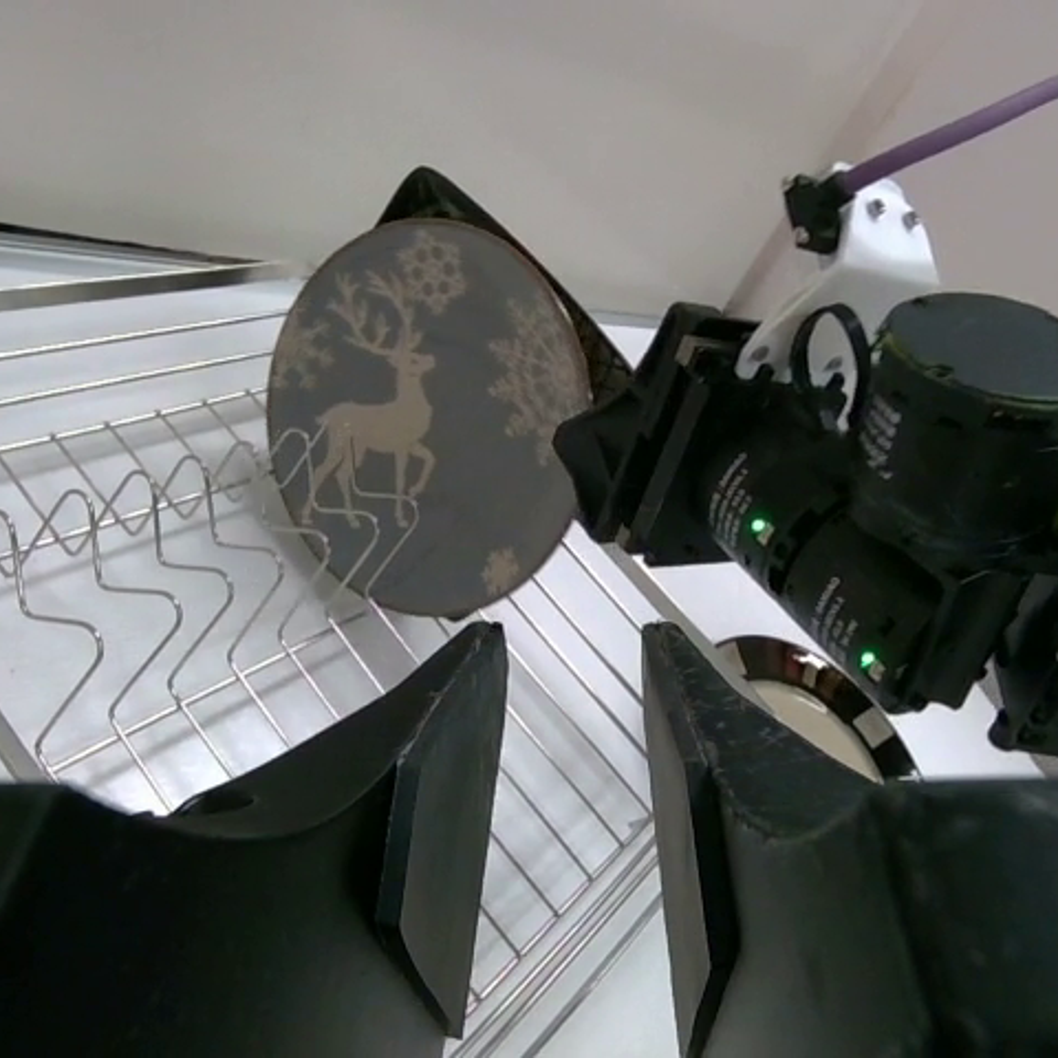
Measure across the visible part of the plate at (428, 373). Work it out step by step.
Physical size ≈ 21.0 cm
Opposite edges: (398, 609), (453, 221)
Apparent size = √((453 − 398)² + (609 − 221)²) = 392 px
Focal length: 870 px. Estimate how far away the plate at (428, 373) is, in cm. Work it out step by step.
Depth = focal length × physical size ÷ apparent size = 870 × 21.0 ÷ 392 = 46.6 cm
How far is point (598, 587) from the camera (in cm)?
63.0
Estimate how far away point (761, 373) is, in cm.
28.9
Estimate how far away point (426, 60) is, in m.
0.605
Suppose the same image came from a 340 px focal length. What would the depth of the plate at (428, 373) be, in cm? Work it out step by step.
Depth = focal length × physical size ÷ apparent size = 340 × 21.0 ÷ 392 = 18.2 cm
